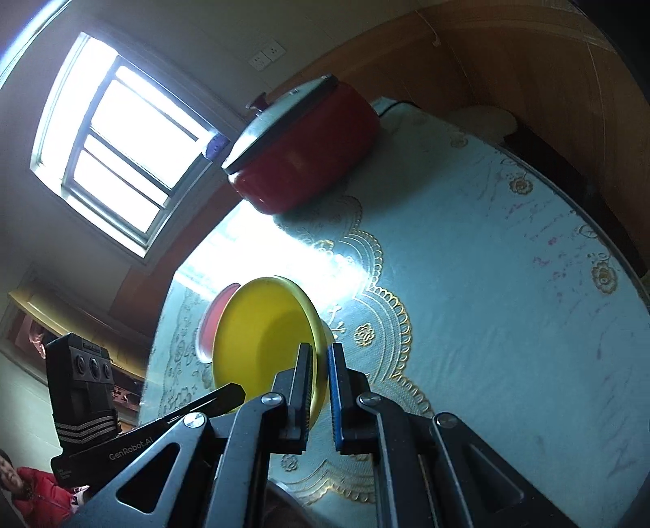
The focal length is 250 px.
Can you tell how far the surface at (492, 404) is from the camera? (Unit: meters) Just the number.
0.120

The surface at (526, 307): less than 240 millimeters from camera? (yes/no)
yes

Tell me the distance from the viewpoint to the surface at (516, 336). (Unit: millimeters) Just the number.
130

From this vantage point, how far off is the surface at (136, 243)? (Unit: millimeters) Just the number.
1524

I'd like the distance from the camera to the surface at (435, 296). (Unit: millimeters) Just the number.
190

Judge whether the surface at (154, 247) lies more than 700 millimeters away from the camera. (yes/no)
yes

